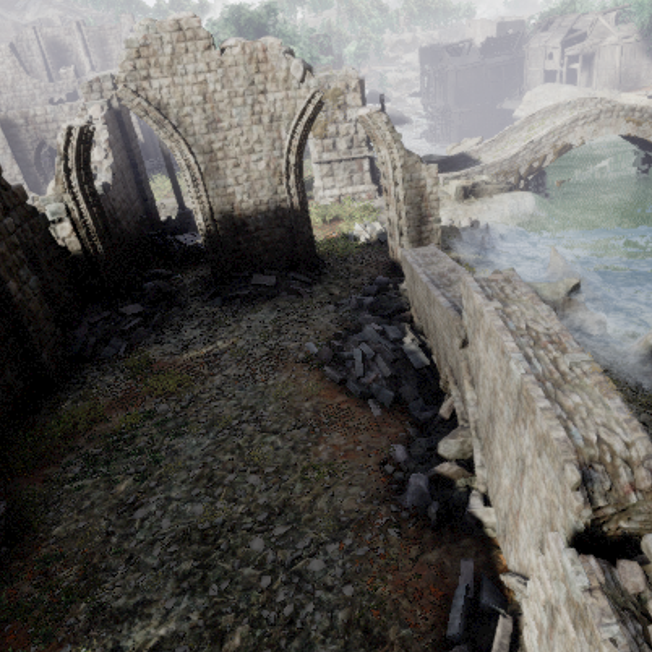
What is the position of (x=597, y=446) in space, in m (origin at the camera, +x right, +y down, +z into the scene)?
(2.36, 1.05, 4.26)

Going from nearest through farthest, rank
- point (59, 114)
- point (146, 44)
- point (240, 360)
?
point (240, 360)
point (146, 44)
point (59, 114)

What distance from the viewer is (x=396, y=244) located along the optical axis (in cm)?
1730

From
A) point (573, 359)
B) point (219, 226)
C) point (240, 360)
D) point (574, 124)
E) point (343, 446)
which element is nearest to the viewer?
point (573, 359)

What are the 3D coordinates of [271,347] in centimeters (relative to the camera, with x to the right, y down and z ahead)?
(-126, 53, 1295)

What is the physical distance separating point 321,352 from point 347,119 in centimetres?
1694

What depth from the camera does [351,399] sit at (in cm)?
1055

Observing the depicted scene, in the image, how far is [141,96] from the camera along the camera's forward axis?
1456 centimetres

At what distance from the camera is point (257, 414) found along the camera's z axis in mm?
10447

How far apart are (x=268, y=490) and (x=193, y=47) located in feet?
38.6

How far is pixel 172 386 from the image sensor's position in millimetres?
11875

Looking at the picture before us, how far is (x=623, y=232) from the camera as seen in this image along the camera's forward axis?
24.2 metres

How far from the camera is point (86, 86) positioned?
2292cm

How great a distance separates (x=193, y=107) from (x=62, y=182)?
4.26 metres

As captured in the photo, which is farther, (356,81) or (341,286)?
(356,81)

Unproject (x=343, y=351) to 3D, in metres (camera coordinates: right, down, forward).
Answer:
(0.45, 0.58, 12.15)

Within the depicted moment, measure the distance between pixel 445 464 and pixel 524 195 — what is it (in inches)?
920

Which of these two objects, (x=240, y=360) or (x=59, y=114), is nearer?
(x=240, y=360)

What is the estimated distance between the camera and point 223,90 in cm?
1467

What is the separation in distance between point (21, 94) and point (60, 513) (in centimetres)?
5428

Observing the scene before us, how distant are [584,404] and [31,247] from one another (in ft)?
45.4

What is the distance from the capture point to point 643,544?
3.53 meters

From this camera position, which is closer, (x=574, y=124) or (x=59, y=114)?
(x=574, y=124)
